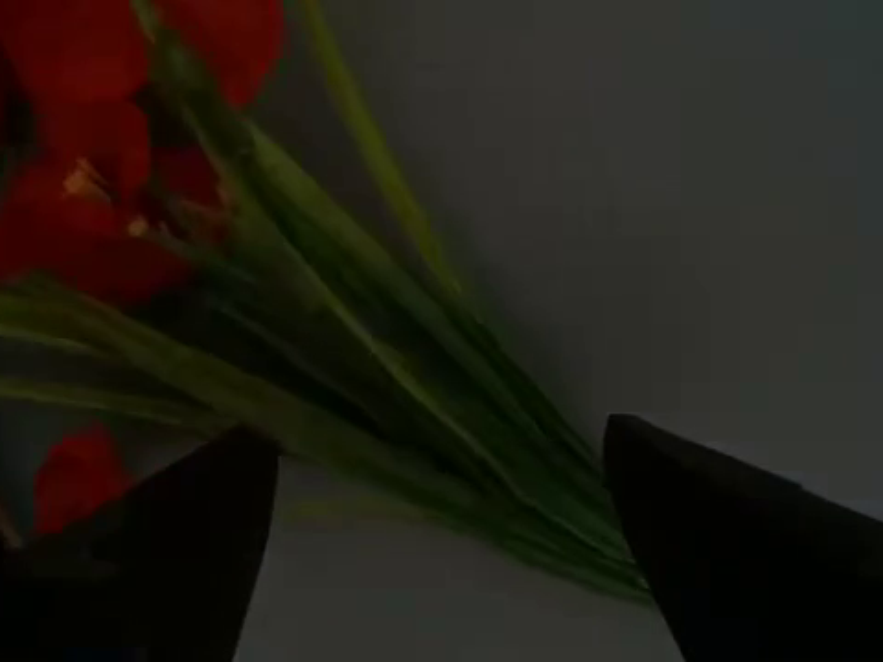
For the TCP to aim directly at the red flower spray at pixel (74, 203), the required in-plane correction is 5.9 cm left and 4.3 cm up.
